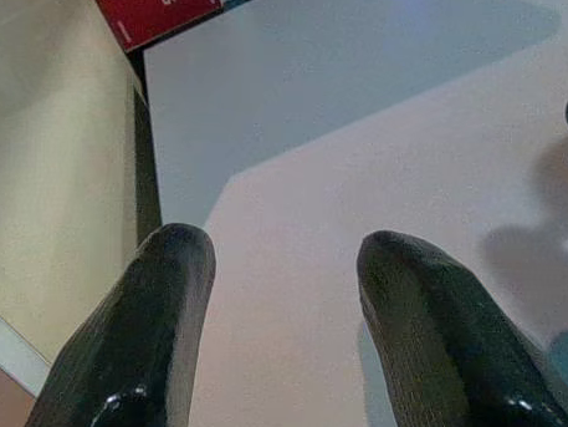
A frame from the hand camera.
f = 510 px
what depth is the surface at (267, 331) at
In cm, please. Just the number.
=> 23.6
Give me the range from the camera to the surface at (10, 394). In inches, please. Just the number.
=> 7.2
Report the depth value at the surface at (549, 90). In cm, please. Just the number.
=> 29.8
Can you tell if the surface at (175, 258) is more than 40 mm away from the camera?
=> yes
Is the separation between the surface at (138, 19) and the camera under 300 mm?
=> no
